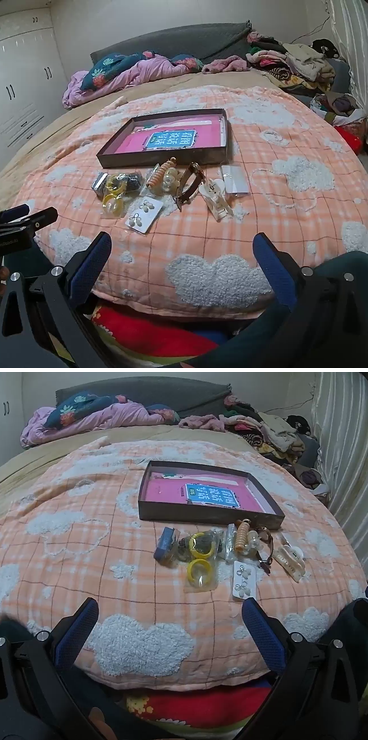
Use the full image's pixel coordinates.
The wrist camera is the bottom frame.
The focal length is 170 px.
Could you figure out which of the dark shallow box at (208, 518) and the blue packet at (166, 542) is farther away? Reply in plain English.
Checking the dark shallow box at (208, 518) against the blue packet at (166, 542), the farther from the camera turns out to be the dark shallow box.
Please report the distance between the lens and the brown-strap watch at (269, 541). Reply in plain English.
Seen from the camera, the brown-strap watch at (269, 541) lies at a depth of 31.1 cm.
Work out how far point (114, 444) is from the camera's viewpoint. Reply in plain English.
The camera depth at point (114, 444) is 66.9 cm.
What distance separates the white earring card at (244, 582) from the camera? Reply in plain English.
The white earring card at (244, 582) appears at a camera distance of 24.3 cm.
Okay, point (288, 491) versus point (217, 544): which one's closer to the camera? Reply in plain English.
Comparing point (288, 491) and point (217, 544), the smaller distance from the camera belongs to point (217, 544).
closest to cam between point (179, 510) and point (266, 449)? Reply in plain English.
Comparing point (179, 510) with point (266, 449), the nearer to the camera is point (179, 510).
